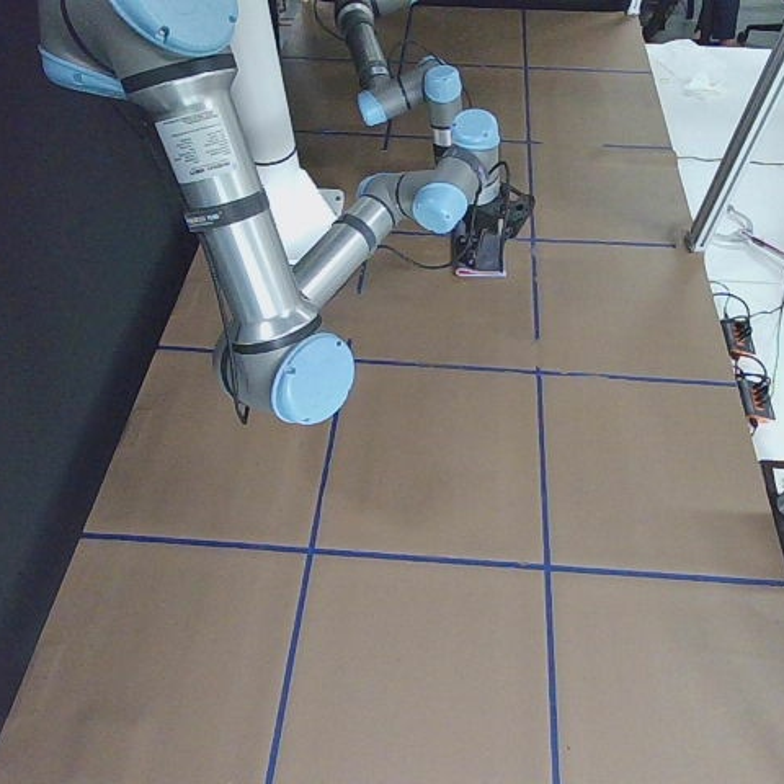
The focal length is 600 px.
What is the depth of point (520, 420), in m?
1.17
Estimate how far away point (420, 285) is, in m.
1.38
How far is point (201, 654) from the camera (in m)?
0.93
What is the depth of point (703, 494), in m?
1.08
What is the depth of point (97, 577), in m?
1.00
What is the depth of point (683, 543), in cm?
103.1
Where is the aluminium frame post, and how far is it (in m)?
(750, 138), 1.186 m
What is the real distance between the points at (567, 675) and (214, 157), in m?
0.85
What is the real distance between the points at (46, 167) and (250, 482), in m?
0.62
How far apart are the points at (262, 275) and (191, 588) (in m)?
0.58
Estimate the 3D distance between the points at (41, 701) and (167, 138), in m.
0.83
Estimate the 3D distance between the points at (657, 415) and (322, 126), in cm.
122.8
